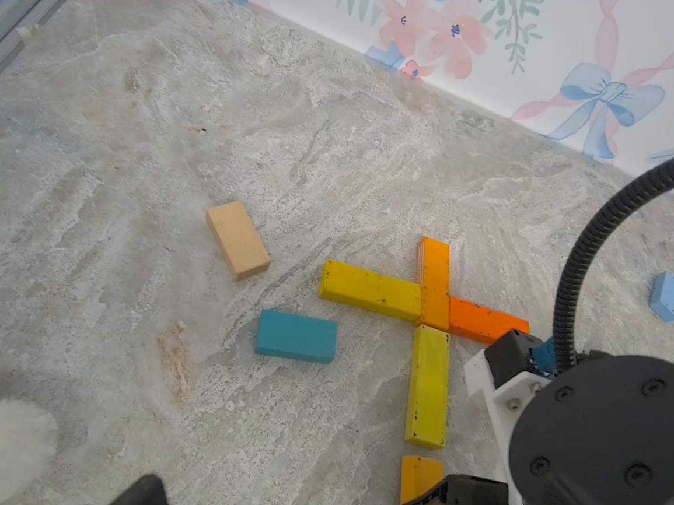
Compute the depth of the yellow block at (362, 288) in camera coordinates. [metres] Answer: 0.332 m.
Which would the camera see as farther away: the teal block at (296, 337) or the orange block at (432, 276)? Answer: The orange block.
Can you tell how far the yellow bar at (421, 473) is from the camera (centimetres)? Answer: 27.8 cm.
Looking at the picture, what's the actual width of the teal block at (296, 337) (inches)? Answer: 1.2 in.
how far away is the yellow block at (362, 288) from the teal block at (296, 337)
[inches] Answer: 2.8 in.
